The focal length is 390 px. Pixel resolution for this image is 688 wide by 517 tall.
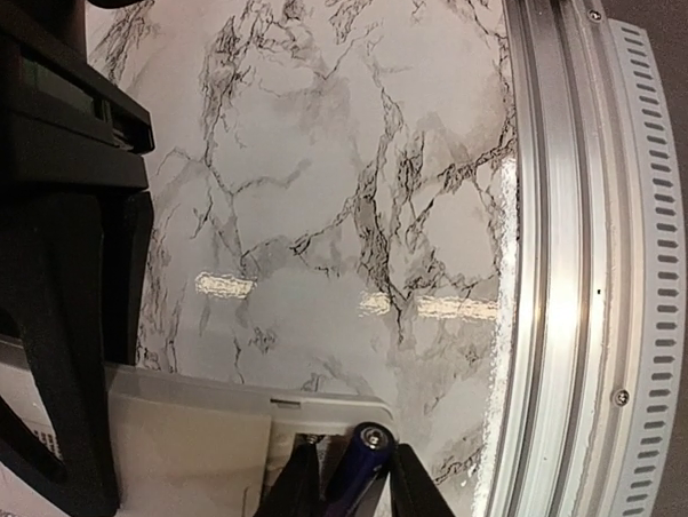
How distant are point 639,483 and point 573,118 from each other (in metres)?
0.25

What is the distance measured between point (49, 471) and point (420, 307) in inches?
7.42

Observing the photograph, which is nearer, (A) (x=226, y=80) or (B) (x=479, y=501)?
(B) (x=479, y=501)

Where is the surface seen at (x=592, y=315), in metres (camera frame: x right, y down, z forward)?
(0.148, 0.034, 0.195)

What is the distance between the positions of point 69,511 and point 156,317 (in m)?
0.18

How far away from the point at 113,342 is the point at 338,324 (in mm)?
145

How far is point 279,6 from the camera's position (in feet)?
0.85

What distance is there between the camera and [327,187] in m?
0.23

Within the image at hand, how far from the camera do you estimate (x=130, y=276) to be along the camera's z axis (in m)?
0.09

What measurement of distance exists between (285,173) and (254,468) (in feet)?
0.61

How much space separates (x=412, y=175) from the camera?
22.3cm

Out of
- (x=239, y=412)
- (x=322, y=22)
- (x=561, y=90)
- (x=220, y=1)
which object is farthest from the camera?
(x=220, y=1)

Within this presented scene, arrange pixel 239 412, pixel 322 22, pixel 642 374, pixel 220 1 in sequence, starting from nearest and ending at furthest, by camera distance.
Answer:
pixel 239 412 < pixel 642 374 < pixel 322 22 < pixel 220 1

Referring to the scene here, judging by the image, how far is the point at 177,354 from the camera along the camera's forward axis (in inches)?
9.13

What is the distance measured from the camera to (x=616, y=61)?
0.21m

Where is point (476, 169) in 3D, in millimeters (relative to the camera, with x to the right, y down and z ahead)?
(79, -53, 218)

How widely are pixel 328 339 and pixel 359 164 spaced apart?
0.10 meters

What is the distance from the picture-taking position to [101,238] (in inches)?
2.35

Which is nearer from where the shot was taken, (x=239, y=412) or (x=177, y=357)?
(x=239, y=412)

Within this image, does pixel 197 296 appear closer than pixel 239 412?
No

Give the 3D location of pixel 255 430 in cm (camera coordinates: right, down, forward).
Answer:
(-2.0, 3.8, 7.9)

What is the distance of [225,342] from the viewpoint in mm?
228

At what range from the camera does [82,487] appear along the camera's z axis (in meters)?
0.06
